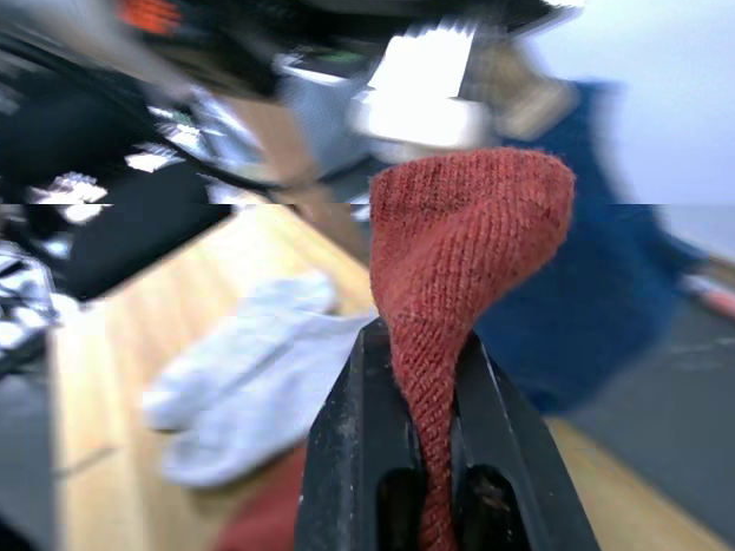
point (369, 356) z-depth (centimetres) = 6.9
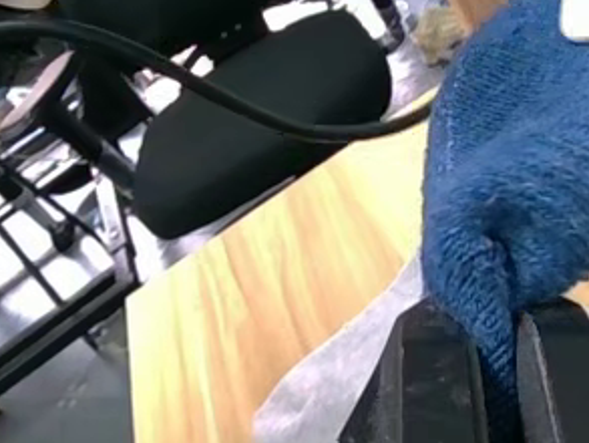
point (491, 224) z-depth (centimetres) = 8.2
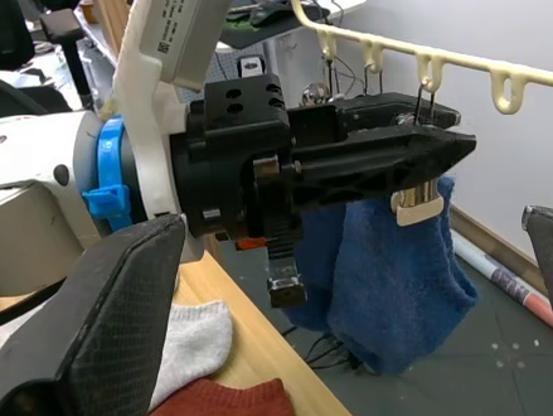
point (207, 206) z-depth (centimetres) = 17.6
